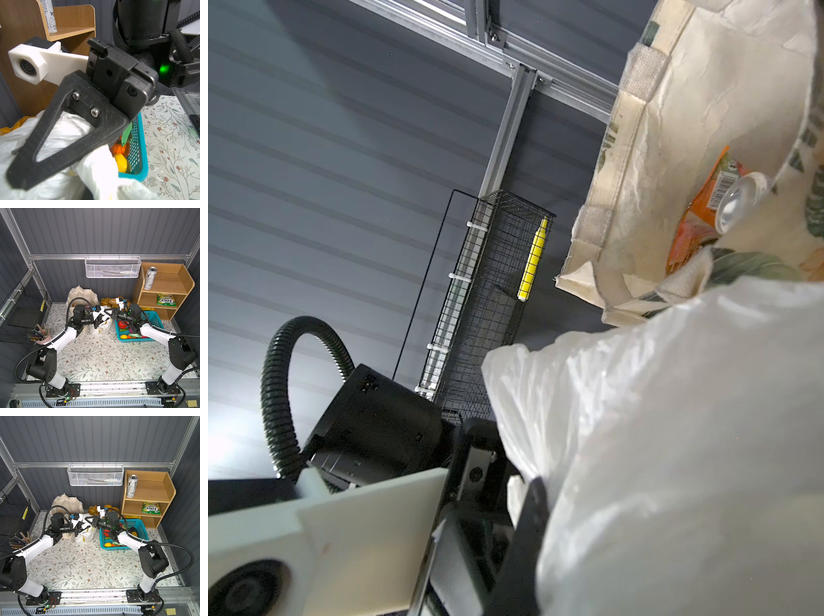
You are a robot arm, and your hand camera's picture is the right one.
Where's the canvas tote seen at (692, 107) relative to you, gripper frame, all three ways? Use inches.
That's 5.7 inches right, 3.7 inches up and 12.9 inches forward.
